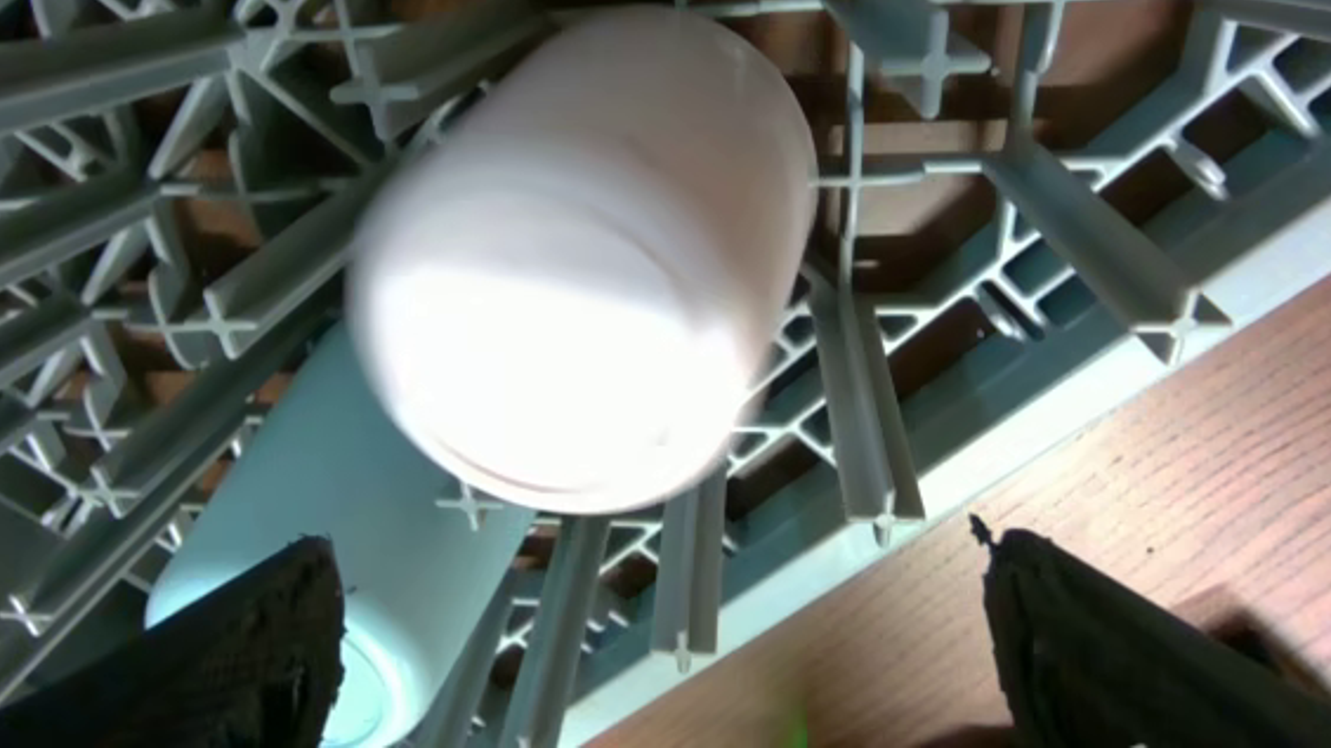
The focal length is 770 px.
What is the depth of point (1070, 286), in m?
0.20
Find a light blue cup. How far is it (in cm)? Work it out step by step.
Pixel: (329, 477)
Edge pixels: (234, 468), (470, 628)
Size in the image = sqrt((470 - 234)^2 + (628 - 468)^2) = 285 px
True size ≈ 6.3 cm
Distance from the camera = focal length * true size / size in the image = 770 * 6.3 / 285 = 17.0 cm
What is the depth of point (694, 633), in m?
0.16
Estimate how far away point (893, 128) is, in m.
0.19
